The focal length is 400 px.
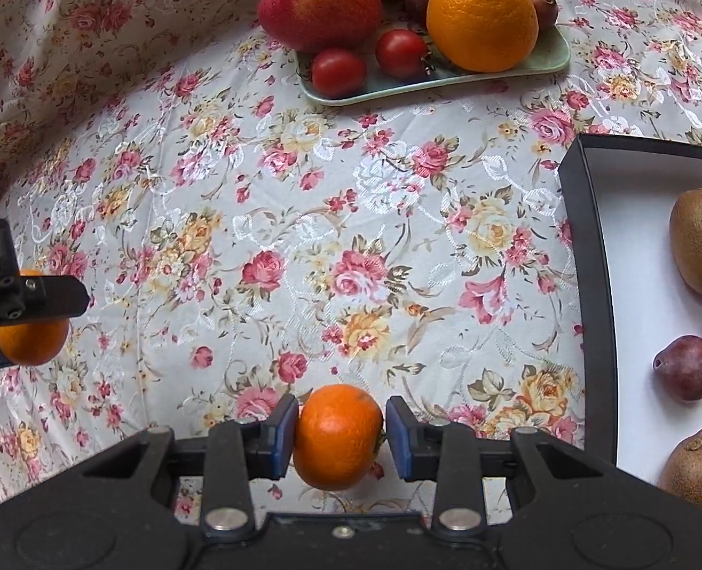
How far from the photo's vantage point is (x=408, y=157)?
220 millimetres

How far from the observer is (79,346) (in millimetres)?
236

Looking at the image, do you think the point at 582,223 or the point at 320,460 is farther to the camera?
the point at 582,223

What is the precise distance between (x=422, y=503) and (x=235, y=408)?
113 mm

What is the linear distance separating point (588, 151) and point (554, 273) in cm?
6.7

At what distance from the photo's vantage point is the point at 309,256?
0.712 ft

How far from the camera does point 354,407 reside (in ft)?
0.41

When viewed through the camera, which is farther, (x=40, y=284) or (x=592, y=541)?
(x=40, y=284)

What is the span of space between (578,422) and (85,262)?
0.34m

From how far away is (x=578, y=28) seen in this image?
221mm

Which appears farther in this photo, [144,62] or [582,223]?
[144,62]

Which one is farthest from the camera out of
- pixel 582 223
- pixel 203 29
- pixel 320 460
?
pixel 203 29

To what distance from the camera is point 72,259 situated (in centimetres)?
25.4

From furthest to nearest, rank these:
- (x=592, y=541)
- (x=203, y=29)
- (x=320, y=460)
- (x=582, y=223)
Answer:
(x=203, y=29) > (x=582, y=223) > (x=320, y=460) > (x=592, y=541)

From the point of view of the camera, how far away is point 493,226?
7.95 inches

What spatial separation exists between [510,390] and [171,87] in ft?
1.06

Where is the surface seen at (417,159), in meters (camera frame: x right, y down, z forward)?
(0.038, -0.072, 0.218)

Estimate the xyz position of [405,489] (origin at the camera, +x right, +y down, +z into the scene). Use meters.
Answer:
(0.028, 0.104, 0.182)

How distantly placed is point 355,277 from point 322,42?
148 millimetres

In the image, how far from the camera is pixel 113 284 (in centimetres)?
24.1

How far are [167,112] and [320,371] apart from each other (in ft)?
0.75

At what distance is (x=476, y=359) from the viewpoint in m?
0.19

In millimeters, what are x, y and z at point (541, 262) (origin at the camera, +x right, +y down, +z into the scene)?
(100, -13, 193)
